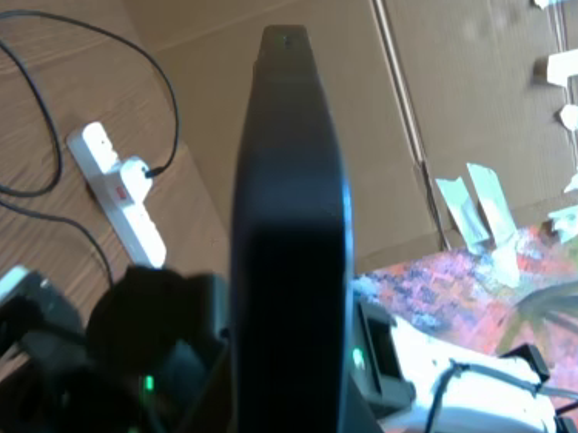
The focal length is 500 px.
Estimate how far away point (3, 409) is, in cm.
29.2
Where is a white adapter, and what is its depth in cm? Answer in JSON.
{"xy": [120, 184], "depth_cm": 58.8}
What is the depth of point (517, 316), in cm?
118.3
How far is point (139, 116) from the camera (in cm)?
81.4
